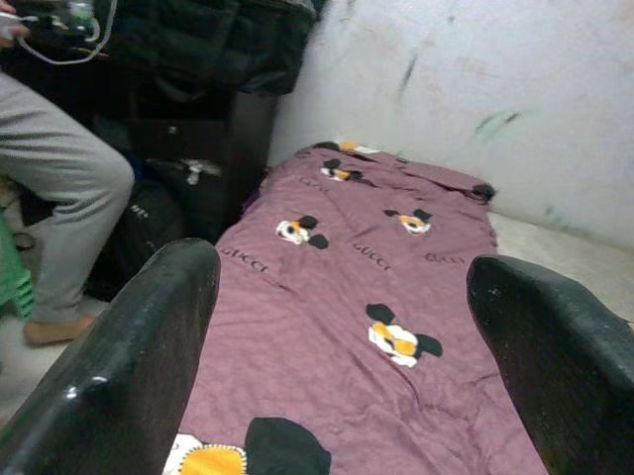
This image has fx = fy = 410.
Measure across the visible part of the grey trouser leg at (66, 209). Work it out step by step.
Real span: about 47.6 cm
Edge pixels: (66, 115), (66, 321)
Span in pixels = 321 - 115 = 206 px
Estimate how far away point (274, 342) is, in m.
0.605
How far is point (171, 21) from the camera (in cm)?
94.9
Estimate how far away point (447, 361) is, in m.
0.643
